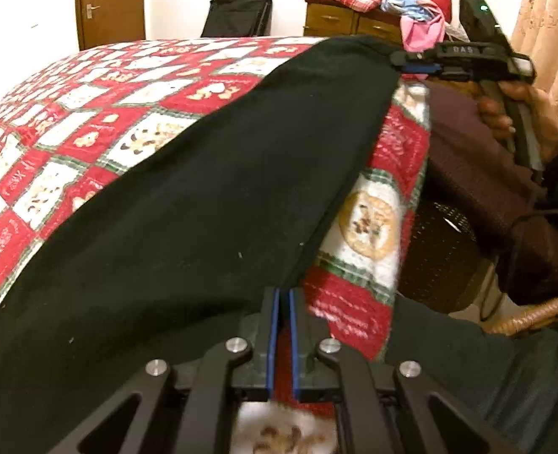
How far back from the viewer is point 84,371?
8.4 cm

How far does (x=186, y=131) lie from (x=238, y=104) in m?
0.055

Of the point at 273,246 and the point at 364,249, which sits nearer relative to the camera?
the point at 273,246

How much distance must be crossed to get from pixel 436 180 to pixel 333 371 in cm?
23.8

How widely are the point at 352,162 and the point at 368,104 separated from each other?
3.40 inches

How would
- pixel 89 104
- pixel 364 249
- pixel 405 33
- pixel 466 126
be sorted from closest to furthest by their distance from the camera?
pixel 364 249, pixel 89 104, pixel 466 126, pixel 405 33

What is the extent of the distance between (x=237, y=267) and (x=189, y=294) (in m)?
0.028

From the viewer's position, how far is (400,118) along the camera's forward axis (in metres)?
0.222

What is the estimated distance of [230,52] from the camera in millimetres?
392

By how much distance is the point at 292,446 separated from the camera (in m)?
0.102

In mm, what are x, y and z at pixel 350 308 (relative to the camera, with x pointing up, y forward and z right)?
(-51, 152, 45)

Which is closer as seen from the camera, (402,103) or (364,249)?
(364,249)

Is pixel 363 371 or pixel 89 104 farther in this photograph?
pixel 89 104

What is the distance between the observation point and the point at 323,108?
0.209 metres

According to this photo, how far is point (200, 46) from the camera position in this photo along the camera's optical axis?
50.1 centimetres

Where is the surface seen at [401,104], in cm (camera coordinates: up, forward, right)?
(13.2, 23.4, 13.2)

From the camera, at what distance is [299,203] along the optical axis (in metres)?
0.157

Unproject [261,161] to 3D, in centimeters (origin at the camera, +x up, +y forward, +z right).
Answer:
(4.5, 17.3, -1.2)

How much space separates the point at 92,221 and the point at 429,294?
60.8 centimetres

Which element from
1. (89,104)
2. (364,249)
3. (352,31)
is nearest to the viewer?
(364,249)

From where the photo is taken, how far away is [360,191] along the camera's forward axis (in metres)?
0.189

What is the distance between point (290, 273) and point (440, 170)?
0.206 metres

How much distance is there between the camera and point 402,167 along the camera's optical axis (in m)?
0.206
